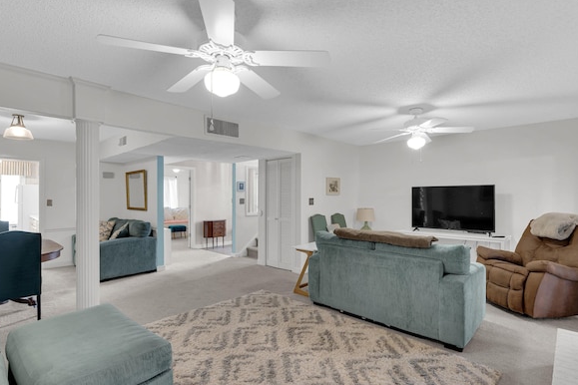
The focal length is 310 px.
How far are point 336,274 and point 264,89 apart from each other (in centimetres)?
208

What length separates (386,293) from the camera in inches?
116

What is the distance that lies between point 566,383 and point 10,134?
5499mm

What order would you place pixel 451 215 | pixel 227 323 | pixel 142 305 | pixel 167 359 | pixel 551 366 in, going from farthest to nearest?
pixel 451 215
pixel 142 305
pixel 227 323
pixel 551 366
pixel 167 359

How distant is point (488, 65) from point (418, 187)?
3175 millimetres

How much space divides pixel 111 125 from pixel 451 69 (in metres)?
3.36

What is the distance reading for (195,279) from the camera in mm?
4785

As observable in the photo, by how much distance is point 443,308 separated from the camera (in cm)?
260

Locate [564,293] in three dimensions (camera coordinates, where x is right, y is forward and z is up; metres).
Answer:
(2.85, 3.24, -1.05)

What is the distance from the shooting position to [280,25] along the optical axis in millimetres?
2020

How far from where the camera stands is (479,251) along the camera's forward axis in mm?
3945

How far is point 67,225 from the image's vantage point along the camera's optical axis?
19.1ft

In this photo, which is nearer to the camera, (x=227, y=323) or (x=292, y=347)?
(x=292, y=347)

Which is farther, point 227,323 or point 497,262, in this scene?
point 497,262

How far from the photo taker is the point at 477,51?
2.42 meters

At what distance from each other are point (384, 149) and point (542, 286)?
3522 millimetres

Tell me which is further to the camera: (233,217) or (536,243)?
(233,217)

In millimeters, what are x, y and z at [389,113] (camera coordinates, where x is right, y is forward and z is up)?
(1328, 4111, 1047)

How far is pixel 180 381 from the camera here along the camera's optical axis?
208 cm

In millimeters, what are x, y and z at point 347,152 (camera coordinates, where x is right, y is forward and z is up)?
(1188, 6267, 817)

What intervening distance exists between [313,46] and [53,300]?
170 inches

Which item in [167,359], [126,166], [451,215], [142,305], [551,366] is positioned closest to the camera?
[167,359]

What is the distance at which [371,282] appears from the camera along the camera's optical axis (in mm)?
3043
